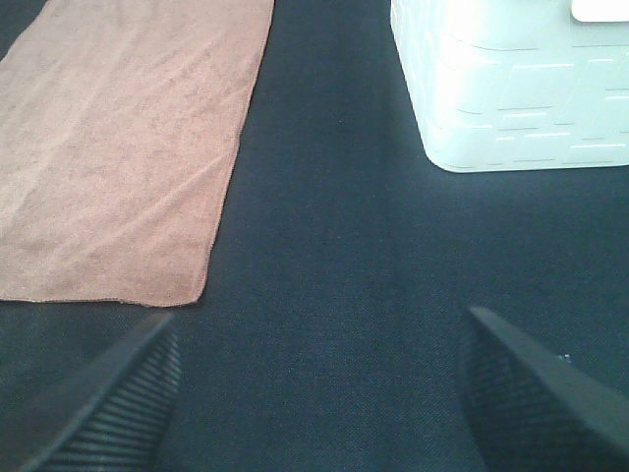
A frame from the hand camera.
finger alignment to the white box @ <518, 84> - 16.9 cm to the right / 3.2 cm up
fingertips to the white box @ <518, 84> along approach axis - 30.4 cm
